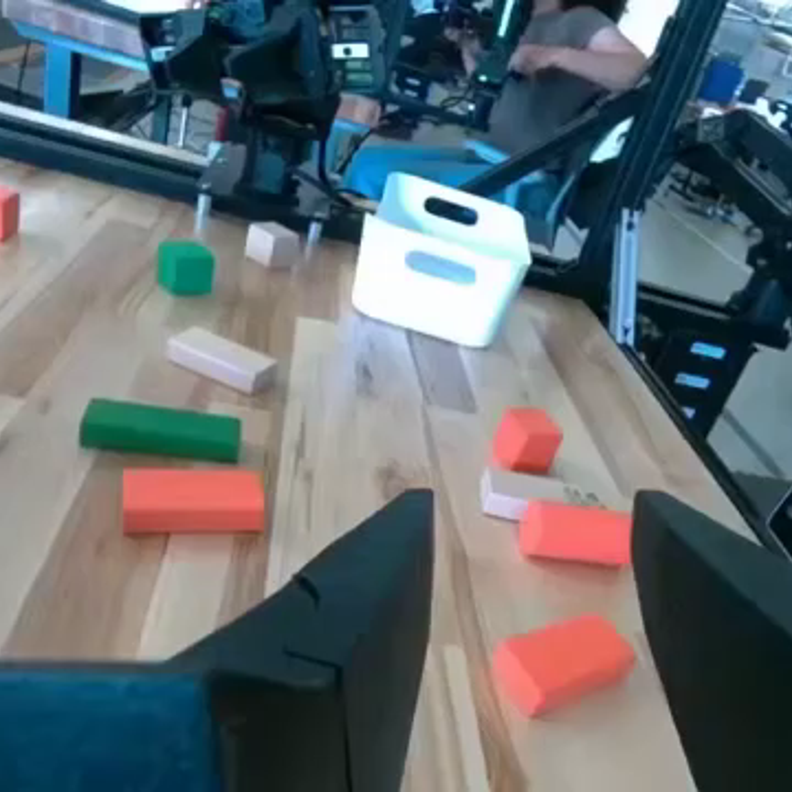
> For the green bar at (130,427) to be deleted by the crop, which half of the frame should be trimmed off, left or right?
left
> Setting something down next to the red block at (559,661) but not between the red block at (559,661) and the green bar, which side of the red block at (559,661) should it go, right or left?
right
